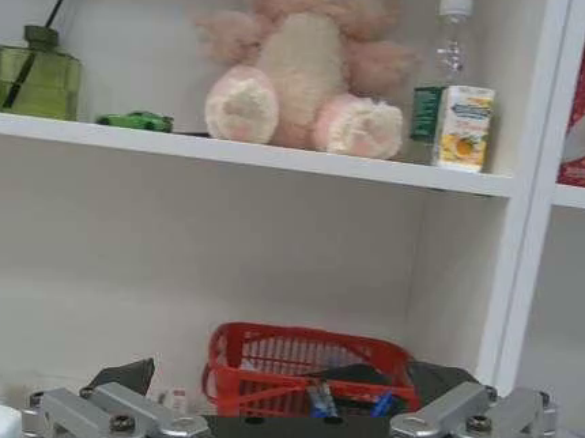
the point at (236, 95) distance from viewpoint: 19.1 inches
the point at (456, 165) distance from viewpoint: 20.5 inches
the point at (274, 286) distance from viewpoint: 28.5 inches
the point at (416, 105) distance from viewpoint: 23.0 inches
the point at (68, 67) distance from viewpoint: 25.2 inches
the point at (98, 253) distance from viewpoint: 27.7 inches
